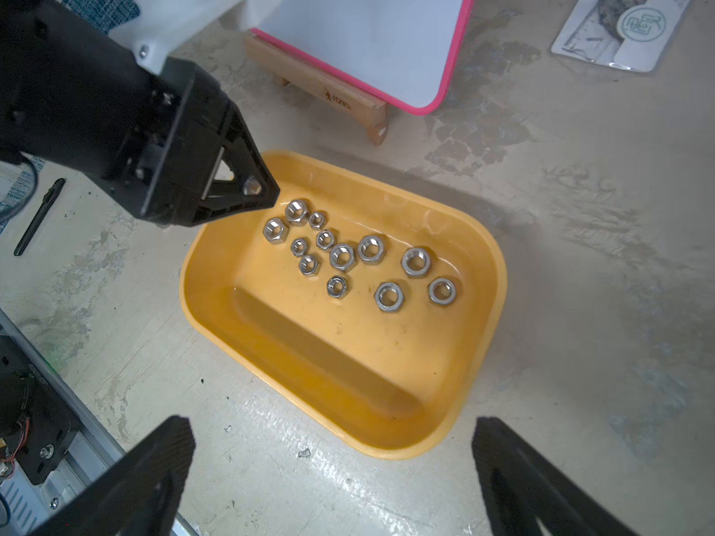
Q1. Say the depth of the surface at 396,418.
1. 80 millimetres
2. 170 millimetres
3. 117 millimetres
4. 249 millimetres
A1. 4

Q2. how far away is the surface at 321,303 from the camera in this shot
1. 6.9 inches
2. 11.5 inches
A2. 2

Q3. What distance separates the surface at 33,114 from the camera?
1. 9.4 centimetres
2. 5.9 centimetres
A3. 1

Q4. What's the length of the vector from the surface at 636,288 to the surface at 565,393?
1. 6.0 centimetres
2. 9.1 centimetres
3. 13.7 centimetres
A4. 2

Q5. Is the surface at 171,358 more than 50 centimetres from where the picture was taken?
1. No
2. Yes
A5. 1

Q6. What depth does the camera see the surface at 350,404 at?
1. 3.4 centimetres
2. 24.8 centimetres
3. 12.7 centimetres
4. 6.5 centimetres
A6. 2

